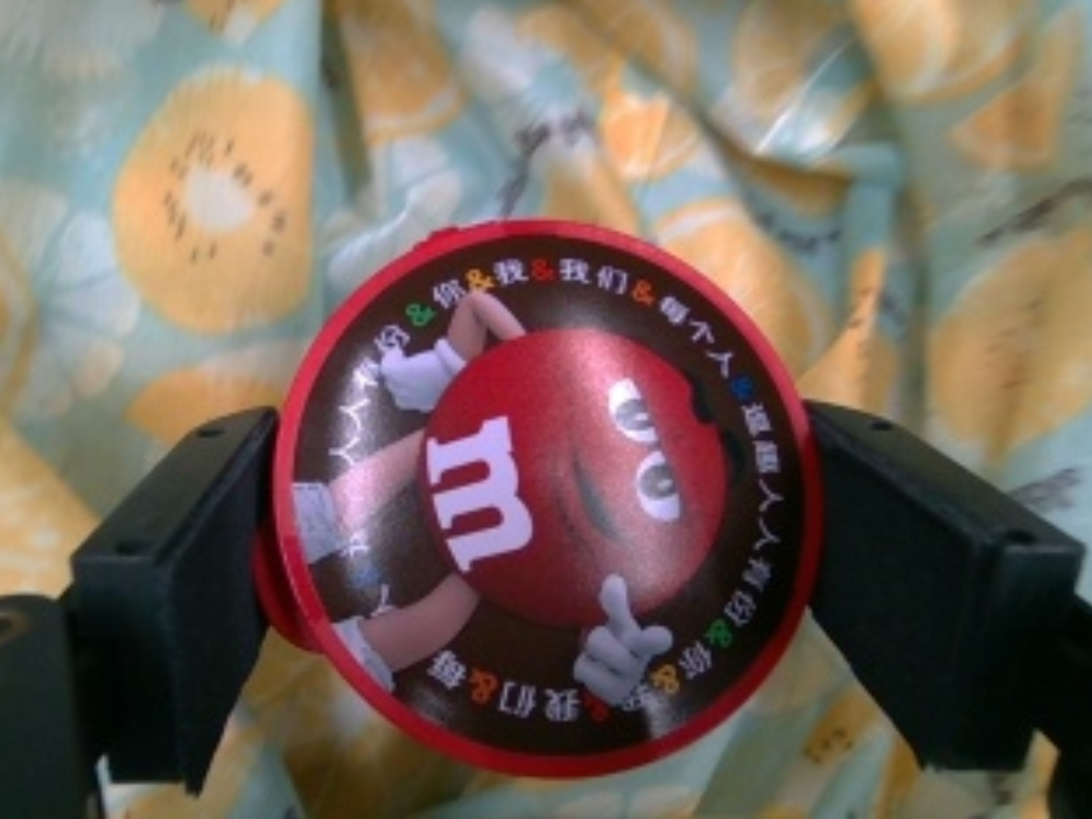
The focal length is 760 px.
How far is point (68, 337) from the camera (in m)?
0.142
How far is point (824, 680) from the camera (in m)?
0.159
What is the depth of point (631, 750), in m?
0.083
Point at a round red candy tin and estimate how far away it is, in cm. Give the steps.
Pixel: (547, 467)
Endpoints: (317, 346), (777, 652)
Apparent span = √((777 − 317)² + (652 − 346)²) = 552 px
True span ≈ 6.3 cm
Depth = focal length × true span ÷ apparent span = 760 × 6.3 ÷ 552 = 8.7 cm
